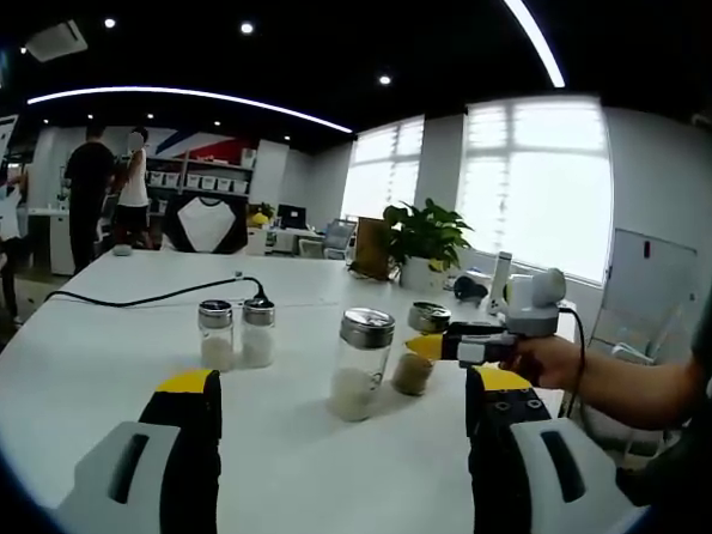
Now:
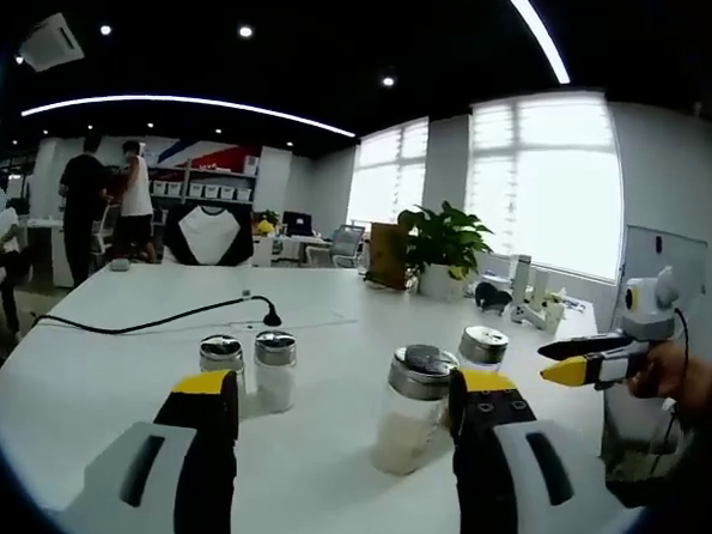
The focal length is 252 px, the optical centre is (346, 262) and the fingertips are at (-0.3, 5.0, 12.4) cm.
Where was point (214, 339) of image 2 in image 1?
[209, 302]
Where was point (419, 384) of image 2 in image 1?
[362, 334]
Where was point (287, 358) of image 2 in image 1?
[268, 319]
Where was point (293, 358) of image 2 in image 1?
[273, 320]
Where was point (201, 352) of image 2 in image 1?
[199, 309]
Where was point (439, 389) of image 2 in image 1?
[377, 340]
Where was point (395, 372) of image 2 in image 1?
[344, 327]
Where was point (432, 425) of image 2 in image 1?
[373, 374]
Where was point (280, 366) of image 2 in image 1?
[262, 327]
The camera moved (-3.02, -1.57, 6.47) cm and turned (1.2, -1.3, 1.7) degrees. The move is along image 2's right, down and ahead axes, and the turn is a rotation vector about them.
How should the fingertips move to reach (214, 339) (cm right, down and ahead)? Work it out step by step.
Match in image 1: (209, 302)
Lens distortion: too large to triangulate
Depth: about 21.5 cm
Right of the camera: about -12.9 cm
Down from the camera: about 7.6 cm
From the fingertips = (right, down, depth) - fingertips = (-12.9, 7.6, 21.5) - (-0.3, 5.0, 12.4) = (-12.6, 2.6, 9.1) cm
Is that point where the fingertips would close? no
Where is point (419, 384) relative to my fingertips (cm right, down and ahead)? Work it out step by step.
Match in image 1: (362, 334)
Lens distortion: too large to triangulate
Depth: about 15.2 cm
Right of the camera: about 5.0 cm
Down from the camera: about 8.3 cm
From the fingertips = (right, down, depth) - fingertips = (5.0, 8.3, 15.2) - (-0.3, 5.0, 12.4) = (5.3, 3.3, 2.8) cm
Is that point where the fingertips would close? no
